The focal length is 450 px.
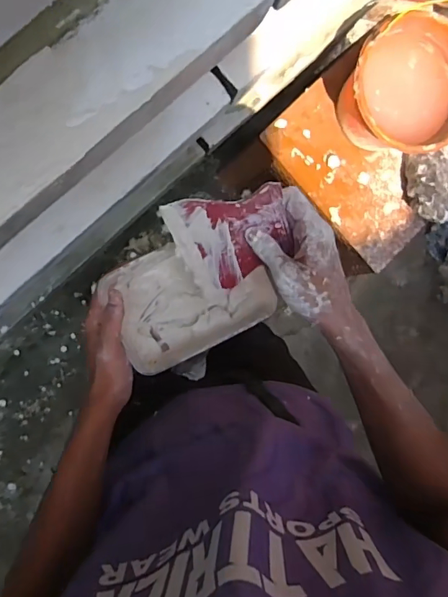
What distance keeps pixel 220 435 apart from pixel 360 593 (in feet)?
0.757

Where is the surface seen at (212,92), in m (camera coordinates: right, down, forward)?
(-0.018, -0.327, 0.720)

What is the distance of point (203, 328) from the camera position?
1.654ft

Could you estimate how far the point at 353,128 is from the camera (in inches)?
40.84

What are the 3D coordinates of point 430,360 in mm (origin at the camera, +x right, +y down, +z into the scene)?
(758, 229, 1668)

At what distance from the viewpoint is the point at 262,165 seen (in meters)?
1.264

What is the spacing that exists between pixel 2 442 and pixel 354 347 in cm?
134.4

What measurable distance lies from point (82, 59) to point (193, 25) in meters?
0.109

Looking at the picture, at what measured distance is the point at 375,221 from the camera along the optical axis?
115.2 cm

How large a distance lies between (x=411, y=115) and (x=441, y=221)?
0.262 meters

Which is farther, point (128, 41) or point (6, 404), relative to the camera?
point (6, 404)

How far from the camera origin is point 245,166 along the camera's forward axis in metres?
1.304

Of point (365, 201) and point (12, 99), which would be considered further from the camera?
point (365, 201)

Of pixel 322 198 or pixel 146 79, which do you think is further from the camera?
pixel 322 198

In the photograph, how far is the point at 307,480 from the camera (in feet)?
1.465

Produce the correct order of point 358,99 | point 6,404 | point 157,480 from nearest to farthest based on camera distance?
point 157,480, point 358,99, point 6,404

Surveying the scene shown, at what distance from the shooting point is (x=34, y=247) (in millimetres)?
690

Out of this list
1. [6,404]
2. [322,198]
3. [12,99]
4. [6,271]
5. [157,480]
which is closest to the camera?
[12,99]

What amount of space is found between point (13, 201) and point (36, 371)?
1.150m

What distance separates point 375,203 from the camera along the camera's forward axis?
114.7 cm

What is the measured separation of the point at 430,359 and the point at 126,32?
158.1 cm

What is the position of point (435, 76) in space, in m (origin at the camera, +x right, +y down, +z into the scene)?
(0.471, -0.495, 1.013)

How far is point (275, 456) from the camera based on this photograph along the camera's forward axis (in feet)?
1.457
